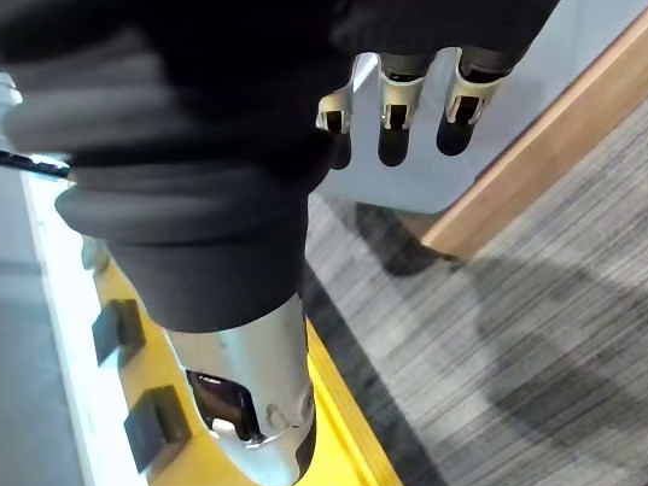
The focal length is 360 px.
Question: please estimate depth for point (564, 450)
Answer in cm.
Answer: 49.5 cm.

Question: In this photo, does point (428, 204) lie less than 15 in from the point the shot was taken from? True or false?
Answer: False.

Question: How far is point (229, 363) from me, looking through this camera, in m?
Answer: 0.068 m.

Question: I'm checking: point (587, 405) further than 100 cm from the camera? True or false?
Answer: False.

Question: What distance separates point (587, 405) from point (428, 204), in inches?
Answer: 13.8 in.

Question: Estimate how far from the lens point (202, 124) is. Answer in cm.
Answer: 4.7 cm.

